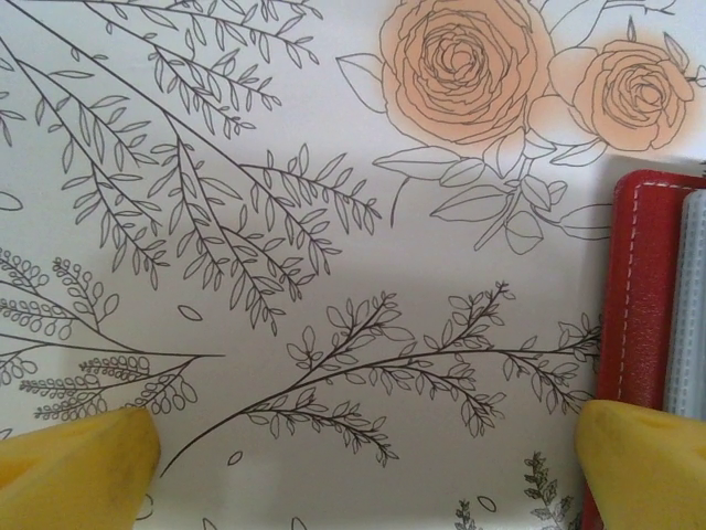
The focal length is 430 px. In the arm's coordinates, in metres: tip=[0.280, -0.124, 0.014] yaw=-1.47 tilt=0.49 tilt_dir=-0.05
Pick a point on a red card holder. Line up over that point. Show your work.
Red card holder: pixel (648, 201)
Where the gripper would land: (363, 418)
Error right in the picture ~ 0.064 m
Error up in the picture ~ 0.047 m
Picture right, in the arm's axes = (cos(yaw), sin(yaw)) = (cos(-1.47), sin(-1.47)) = (0.101, -0.995)
Picture up, in the arm's axes = (-sin(yaw), cos(yaw)) = (0.995, 0.101)
Move = error right * picture right + error up * picture up = 0.064 * (0.101, -0.995) + 0.047 * (0.995, 0.101) = (0.053, -0.059) m
Target = tip + move = (0.280, -0.124) + (0.053, -0.059) = (0.333, -0.183) m
Distance to move = sqrt(0.053**2 + (-0.059)**2) = 0.079 m
Lined up before the move (within 0.02 m)? 0.079 >= 0.02, so no
